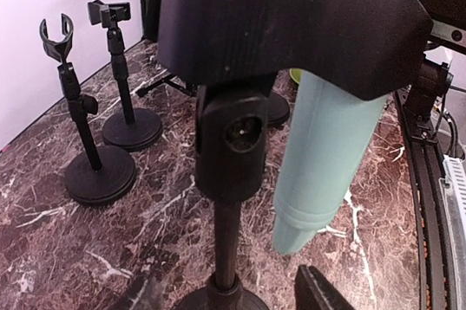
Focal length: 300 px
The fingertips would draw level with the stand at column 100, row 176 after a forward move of 0.272 meters.
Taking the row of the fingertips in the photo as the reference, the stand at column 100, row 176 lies above it.
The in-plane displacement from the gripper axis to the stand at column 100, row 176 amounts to 0.180 meters left and 0.142 meters down.
